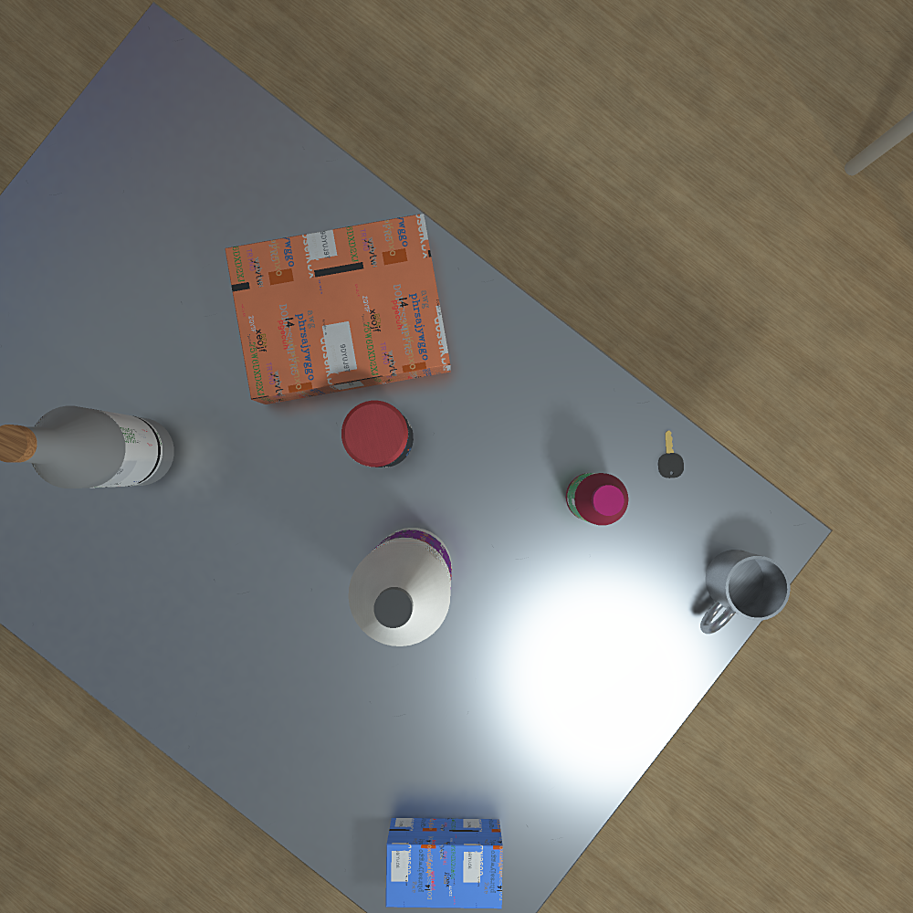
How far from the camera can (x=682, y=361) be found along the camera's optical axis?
172.6cm

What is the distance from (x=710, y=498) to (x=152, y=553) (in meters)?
0.626

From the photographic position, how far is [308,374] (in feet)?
3.121

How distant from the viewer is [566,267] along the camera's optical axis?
5.672ft

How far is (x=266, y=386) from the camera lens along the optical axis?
0.951 m

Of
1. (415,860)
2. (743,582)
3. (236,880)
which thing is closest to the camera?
(415,860)

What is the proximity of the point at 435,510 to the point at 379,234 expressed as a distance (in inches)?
12.02

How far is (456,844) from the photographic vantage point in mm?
944

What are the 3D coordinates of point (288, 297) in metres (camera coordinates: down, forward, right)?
(-0.166, 0.953, -0.175)

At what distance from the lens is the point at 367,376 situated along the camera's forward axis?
3.121ft

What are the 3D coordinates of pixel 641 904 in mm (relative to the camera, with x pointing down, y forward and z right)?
(836, 1709, 345)

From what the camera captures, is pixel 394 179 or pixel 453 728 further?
pixel 394 179

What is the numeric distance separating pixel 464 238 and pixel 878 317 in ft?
2.610

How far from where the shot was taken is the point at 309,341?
3.123 feet

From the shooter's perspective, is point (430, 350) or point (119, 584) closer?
point (430, 350)

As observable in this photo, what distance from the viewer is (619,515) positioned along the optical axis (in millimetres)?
926

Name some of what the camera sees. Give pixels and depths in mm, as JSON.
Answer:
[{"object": "mug", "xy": [747, 588], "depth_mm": 1016}, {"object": "box", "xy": [338, 309], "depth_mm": 952}]

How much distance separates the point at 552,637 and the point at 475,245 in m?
0.933
